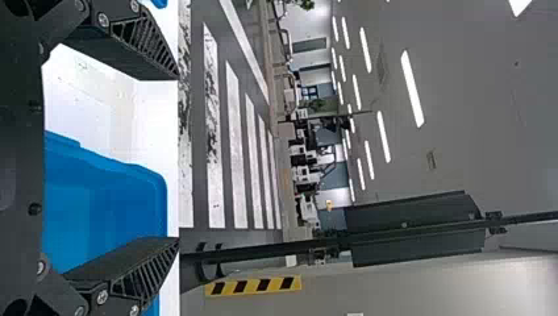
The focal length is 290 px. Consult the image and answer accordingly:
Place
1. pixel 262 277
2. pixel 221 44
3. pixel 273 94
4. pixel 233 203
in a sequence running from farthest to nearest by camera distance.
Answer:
1. pixel 273 94
2. pixel 221 44
3. pixel 233 203
4. pixel 262 277

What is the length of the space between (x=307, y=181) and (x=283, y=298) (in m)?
6.097

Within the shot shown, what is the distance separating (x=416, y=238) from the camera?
1.549m

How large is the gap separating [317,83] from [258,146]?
349.8 cm

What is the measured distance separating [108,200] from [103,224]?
0.108ft

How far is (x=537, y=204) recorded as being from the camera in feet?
7.301

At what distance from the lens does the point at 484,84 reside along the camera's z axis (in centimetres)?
268.4

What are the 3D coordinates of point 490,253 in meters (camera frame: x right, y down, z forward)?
(1.753, 0.821, 2.401)

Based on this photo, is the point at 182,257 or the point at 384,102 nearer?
the point at 182,257

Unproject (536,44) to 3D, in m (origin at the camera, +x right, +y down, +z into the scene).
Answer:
(1.824, -0.813, 2.050)

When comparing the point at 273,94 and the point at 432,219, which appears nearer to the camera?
the point at 432,219

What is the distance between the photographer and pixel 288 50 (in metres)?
7.691

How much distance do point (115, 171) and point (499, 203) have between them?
3.301m

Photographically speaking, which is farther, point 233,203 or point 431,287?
point 233,203

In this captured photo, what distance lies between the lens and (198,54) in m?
2.879

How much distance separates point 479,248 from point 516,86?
1532 mm

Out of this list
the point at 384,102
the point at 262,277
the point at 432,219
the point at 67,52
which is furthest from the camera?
the point at 384,102

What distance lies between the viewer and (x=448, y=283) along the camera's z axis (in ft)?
6.727

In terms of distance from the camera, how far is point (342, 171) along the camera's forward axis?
8140 mm

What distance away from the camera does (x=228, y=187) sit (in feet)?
10.662

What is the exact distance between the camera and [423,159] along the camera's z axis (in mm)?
4499

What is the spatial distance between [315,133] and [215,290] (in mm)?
6183

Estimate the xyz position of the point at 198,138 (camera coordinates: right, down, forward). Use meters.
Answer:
(-0.778, -0.162, 2.605)
